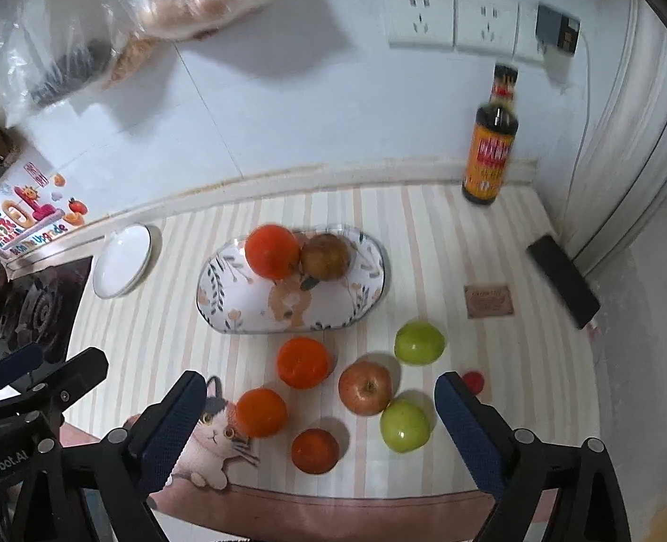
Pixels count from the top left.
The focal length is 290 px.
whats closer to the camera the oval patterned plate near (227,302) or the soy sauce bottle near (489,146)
That's the soy sauce bottle.
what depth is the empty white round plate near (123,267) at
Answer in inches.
Around 19.6 in.
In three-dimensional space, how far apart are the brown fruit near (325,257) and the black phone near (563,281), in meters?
Approximately 0.370 m.
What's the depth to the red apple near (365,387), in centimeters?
Roughly 28.5 cm from the viewpoint.
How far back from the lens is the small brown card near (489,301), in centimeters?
Somewhere near 36.8 cm.
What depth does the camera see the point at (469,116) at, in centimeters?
It's roughly 37.2 cm from the lens.
